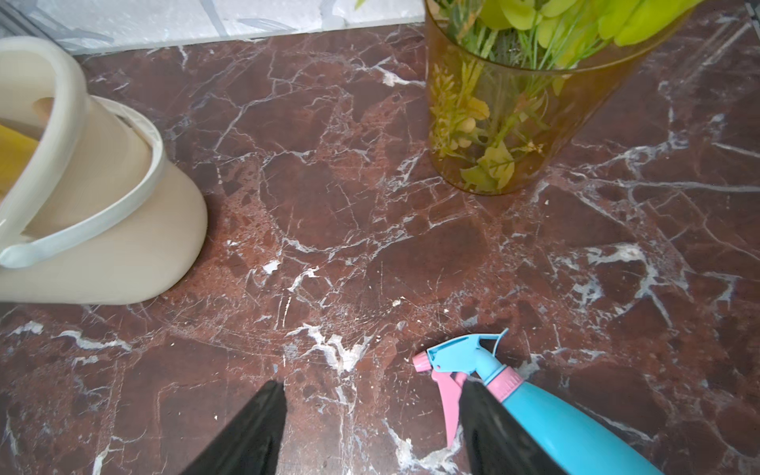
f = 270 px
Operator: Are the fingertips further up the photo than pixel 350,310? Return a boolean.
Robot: false
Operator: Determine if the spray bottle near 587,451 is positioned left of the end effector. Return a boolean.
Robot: false
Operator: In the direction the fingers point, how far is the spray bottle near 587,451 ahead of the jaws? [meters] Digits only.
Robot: 0.043
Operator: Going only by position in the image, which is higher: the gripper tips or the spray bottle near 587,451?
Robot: the gripper tips
